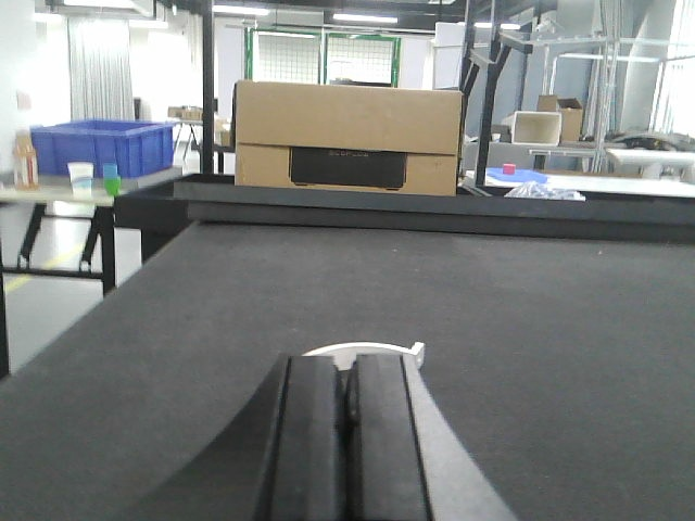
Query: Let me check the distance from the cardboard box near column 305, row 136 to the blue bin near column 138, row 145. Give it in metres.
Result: 0.86 meters
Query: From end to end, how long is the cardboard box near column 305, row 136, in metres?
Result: 0.47 meters
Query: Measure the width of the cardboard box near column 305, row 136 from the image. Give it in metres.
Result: 0.21 meters
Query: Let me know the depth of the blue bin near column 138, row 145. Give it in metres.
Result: 1.74 meters
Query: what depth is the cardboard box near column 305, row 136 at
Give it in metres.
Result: 1.10 meters
